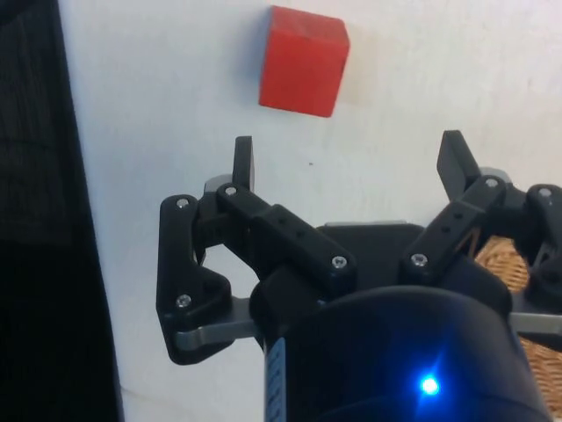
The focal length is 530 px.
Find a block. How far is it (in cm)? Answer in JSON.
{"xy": [307, 50], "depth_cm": 32.3}
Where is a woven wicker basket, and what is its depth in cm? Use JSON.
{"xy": [498, 257], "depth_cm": 40.4}
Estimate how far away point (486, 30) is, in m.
0.37
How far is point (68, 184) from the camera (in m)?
1.37
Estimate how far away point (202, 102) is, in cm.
39.8
